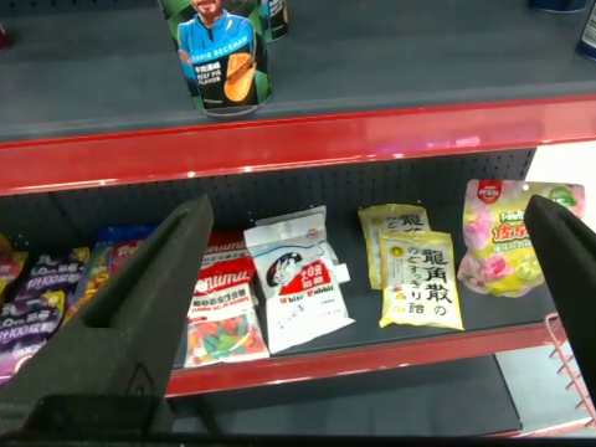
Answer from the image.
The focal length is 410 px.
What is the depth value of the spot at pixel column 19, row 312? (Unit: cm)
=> 73.4 cm
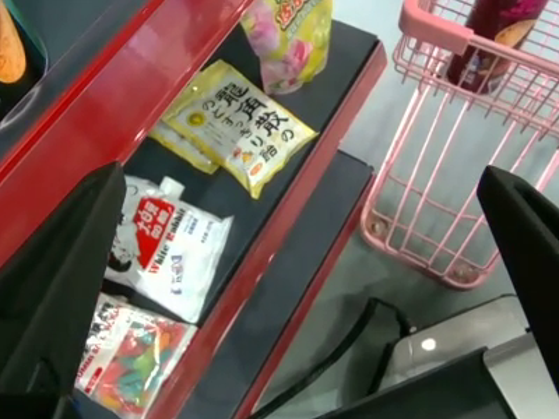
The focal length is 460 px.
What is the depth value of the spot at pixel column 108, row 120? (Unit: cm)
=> 19.8 cm
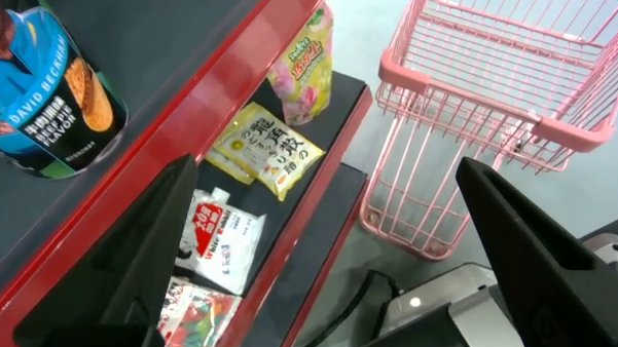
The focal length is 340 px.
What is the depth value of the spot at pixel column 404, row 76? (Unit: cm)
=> 49.0 cm
